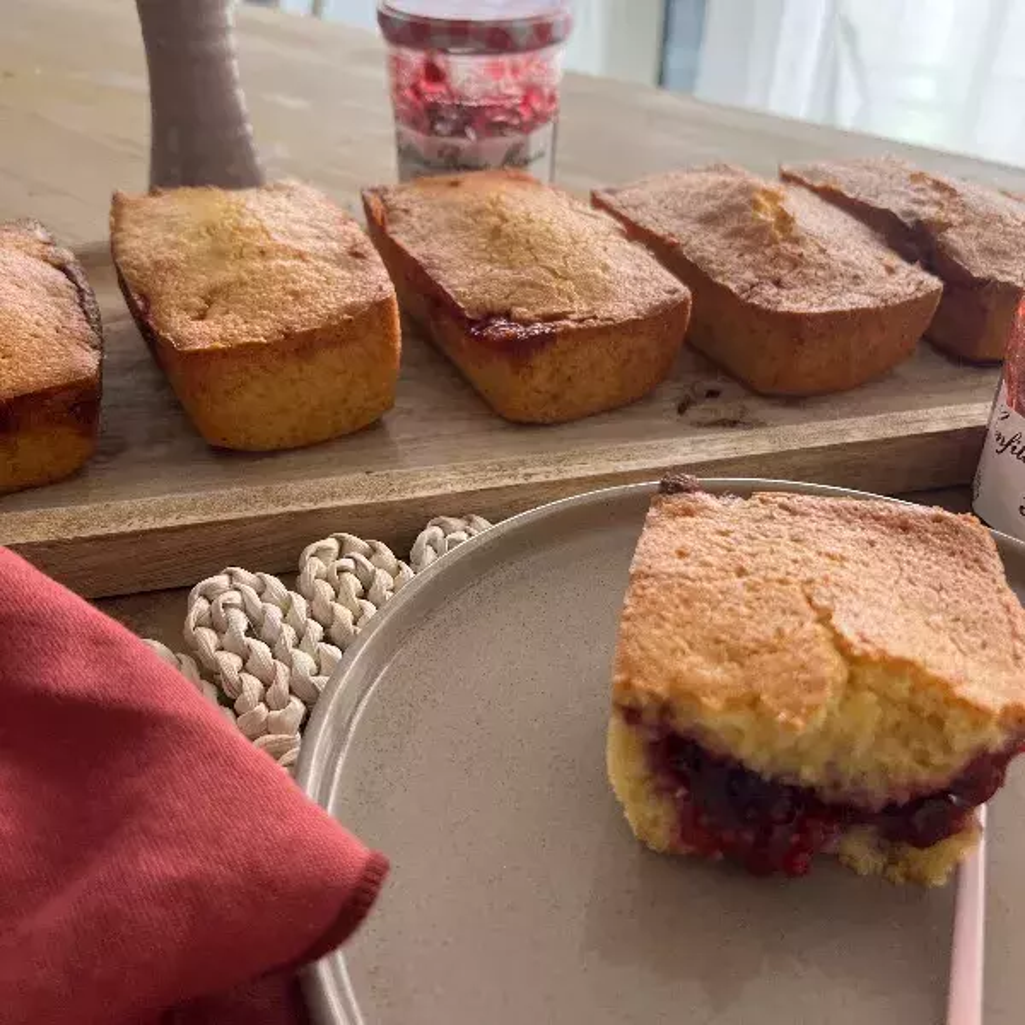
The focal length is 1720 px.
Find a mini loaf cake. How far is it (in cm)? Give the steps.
Location: (778, 279)
Edge pixels: (603, 190), (911, 351)
Size in pixels = √((911 - 603)² + (351 - 190)²) = 348 px
Physical size ≈ 7.8 cm
Depth = focal length · physical size / size in pixels = 1720 · 7.8 / 348 = 38.6 cm
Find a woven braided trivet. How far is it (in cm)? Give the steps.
Location: (294, 629)
Edge pixels: (202, 691), (479, 516)
Size in pixels = √((479 - 202)² + (691 - 516)²) = 328 px
Physical size ≈ 5.8 cm
Depth = focal length · physical size / size in pixels = 1720 · 5.8 / 328 = 30.4 cm
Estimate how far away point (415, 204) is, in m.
0.411
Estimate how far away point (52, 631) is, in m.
0.265
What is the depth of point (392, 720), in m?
0.285
